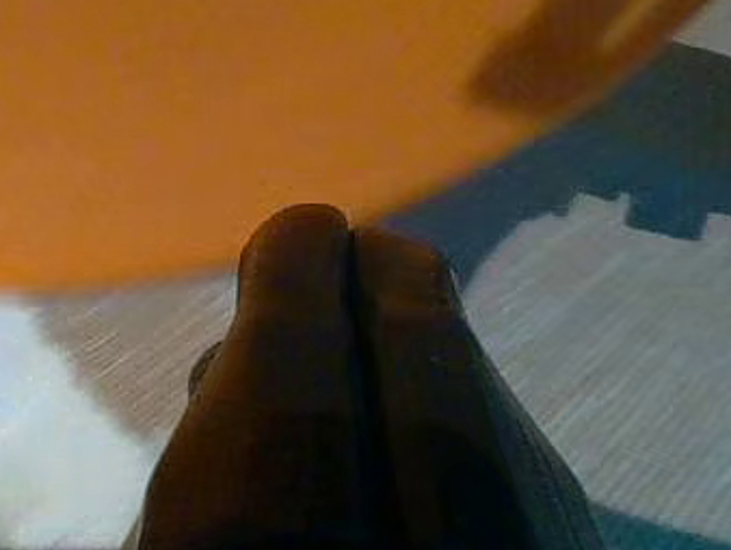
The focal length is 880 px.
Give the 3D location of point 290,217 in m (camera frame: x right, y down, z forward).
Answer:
(-0.009, -0.007, 0.107)

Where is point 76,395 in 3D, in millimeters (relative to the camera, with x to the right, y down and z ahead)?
(-45, 19, 134)

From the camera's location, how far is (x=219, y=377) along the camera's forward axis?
7.3 cm

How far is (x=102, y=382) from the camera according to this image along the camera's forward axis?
0.445ft

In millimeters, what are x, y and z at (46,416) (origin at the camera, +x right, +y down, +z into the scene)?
(-48, 22, 131)

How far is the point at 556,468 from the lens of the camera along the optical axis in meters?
0.073

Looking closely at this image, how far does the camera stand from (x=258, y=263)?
3.64 inches

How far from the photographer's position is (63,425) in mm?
130

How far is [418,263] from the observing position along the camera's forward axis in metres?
0.091

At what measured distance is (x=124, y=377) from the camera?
13.6 centimetres

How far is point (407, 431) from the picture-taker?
6.6 cm

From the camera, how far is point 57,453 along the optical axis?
0.126m
